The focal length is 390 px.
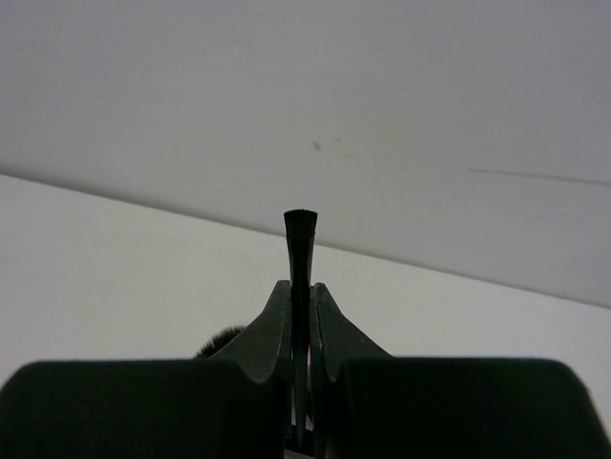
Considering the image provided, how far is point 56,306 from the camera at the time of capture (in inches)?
15.99

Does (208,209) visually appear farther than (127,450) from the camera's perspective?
Yes

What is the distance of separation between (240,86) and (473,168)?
210mm

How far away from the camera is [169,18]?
12.39 inches

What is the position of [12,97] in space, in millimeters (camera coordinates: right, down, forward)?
(-337, -152, 447)

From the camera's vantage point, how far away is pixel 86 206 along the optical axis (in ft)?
1.67

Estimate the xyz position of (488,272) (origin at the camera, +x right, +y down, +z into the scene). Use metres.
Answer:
(0.190, 0.045, 0.399)

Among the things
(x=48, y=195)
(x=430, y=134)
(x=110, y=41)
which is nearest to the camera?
(x=430, y=134)

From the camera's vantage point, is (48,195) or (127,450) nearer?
(127,450)

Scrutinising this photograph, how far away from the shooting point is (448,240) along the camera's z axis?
386 mm

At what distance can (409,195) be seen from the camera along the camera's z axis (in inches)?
14.25

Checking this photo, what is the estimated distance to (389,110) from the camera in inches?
12.16

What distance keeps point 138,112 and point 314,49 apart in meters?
0.21

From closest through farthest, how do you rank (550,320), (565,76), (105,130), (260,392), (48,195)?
(260,392), (565,76), (550,320), (105,130), (48,195)

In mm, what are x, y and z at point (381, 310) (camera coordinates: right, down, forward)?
(77, 82, 389)

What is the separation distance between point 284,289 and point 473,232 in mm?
287

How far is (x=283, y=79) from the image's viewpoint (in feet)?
1.05

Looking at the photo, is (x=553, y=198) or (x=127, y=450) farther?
(x=553, y=198)

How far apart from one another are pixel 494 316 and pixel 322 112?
258mm

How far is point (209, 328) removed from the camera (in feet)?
1.26

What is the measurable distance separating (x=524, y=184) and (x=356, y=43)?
17.6 centimetres

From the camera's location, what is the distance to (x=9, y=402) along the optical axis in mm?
32

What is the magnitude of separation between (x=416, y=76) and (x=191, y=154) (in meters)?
0.25
